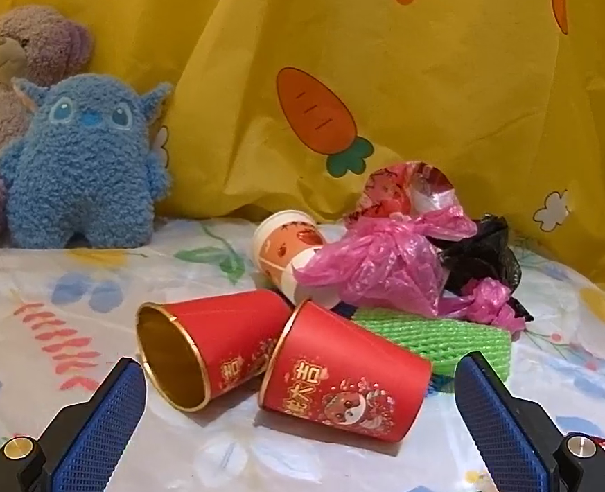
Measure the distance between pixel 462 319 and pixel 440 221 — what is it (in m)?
0.09

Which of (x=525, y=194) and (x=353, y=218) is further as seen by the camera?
(x=525, y=194)

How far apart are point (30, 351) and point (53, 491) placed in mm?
229

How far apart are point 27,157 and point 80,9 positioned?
28.7 centimetres

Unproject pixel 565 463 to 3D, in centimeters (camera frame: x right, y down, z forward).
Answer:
(5.3, 4.3, 6.4)

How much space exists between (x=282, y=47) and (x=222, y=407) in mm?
420

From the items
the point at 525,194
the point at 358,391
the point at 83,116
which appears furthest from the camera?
the point at 525,194

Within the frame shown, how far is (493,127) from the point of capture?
0.46m

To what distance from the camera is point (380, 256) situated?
309 mm

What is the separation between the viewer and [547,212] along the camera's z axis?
0.51 meters

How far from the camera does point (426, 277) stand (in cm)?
30.4

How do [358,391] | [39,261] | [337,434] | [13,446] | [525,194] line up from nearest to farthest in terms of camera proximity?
[13,446]
[358,391]
[337,434]
[39,261]
[525,194]

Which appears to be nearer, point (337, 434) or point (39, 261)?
point (337, 434)

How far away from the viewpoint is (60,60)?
46.0 cm

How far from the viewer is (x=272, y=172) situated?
1.606 feet

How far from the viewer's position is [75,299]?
31.2cm

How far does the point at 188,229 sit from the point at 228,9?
25.3 centimetres

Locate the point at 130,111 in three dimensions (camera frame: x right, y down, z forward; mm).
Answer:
(-191, -150, 427)

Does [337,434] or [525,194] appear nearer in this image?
[337,434]

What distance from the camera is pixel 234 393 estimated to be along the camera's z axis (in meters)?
0.25

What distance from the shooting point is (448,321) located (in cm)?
29.9

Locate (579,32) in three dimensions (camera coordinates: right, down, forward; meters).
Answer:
(0.426, -0.329, 0.486)

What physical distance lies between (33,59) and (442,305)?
0.56 meters
